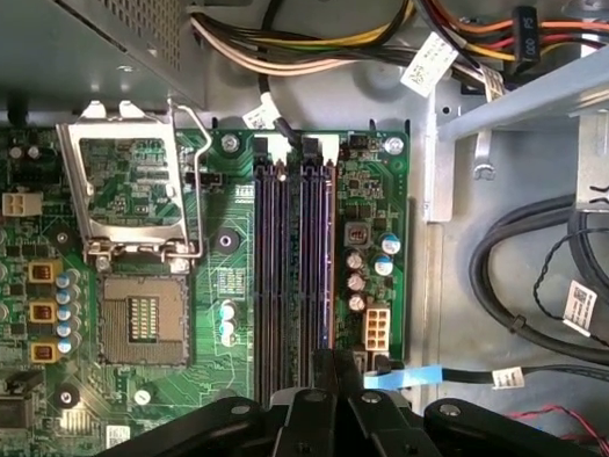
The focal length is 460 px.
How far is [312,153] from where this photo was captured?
0.183 metres

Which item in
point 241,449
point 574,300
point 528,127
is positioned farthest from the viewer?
point 574,300

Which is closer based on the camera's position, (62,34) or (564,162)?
(62,34)

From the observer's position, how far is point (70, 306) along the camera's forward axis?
20.4cm

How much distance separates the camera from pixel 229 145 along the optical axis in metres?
0.200

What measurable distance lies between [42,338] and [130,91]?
0.406 feet

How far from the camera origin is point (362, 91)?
0.209 meters

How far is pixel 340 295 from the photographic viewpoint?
0.200m

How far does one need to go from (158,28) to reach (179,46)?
0.024 metres

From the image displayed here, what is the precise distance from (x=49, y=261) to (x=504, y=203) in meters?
0.210

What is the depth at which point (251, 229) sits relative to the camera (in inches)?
8.07

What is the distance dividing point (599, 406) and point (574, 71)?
0.192 metres

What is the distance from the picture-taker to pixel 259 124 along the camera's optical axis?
0.207 metres

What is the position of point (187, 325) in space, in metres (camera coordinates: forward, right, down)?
(0.206, -0.053, 0.043)

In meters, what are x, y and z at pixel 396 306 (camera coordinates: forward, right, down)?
(0.207, 0.041, 0.035)

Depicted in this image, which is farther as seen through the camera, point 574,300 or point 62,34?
point 574,300

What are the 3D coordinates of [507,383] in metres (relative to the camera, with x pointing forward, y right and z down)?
(0.205, 0.091, 0.069)

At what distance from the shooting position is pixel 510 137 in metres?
0.214

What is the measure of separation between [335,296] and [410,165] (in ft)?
0.226

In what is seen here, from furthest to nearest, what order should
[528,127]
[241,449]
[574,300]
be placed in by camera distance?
[574,300] > [528,127] > [241,449]

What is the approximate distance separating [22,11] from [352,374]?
12.2cm

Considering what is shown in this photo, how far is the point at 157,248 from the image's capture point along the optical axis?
19.8cm
